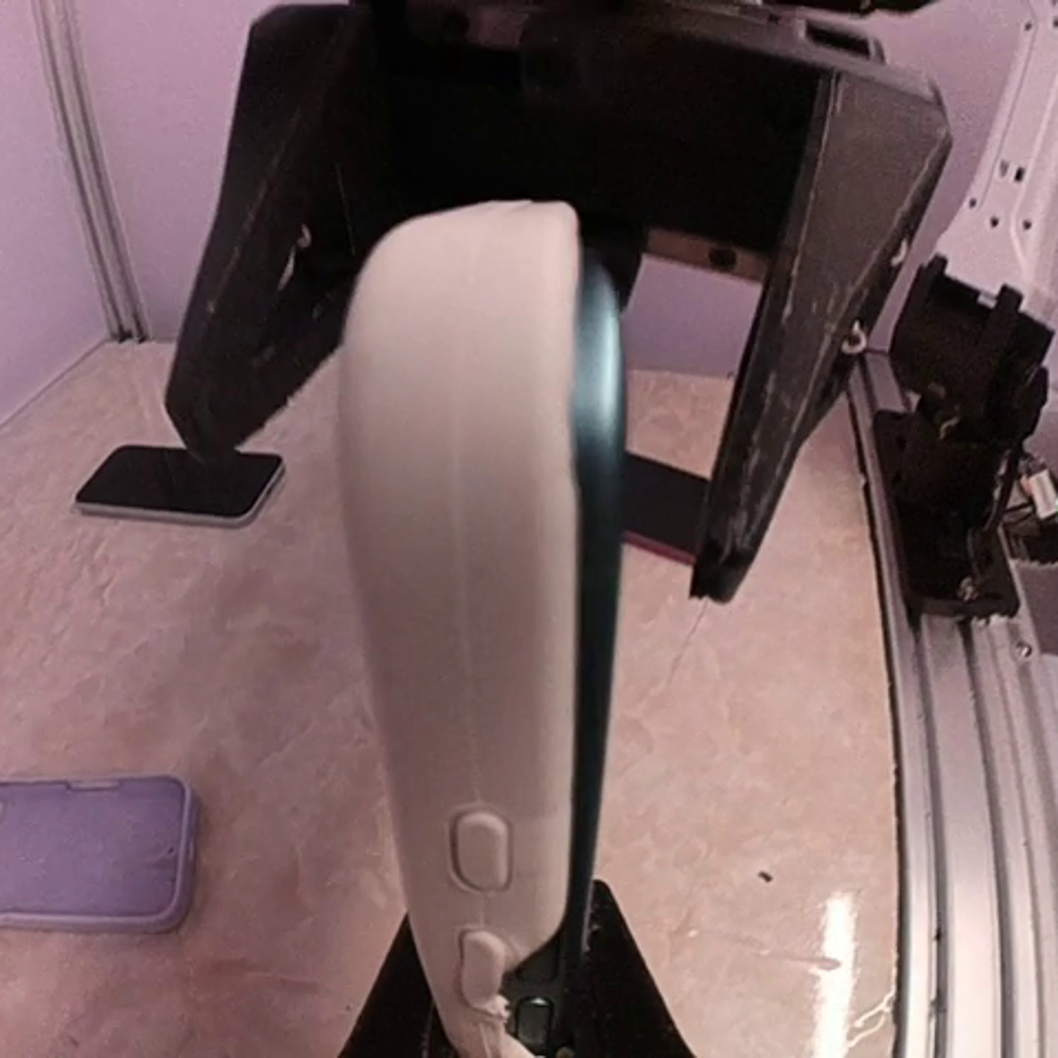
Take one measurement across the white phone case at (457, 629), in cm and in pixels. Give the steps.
Actual size ≈ 1.2 cm
Edges: (360, 629), (576, 630)
Size in pixels = sqrt((576 - 360)^2 + (630 - 629)^2) = 216 px
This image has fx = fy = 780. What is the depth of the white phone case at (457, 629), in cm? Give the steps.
Depth = focal length * actual size / size in pixels = 780 * 1.2 / 216 = 4.3 cm
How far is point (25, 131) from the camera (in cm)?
58.6
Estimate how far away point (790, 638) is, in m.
0.37
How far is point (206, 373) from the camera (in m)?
0.10
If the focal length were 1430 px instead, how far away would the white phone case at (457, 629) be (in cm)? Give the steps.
Depth = focal length * actual size / size in pixels = 1430 * 1.2 / 216 = 7.9 cm
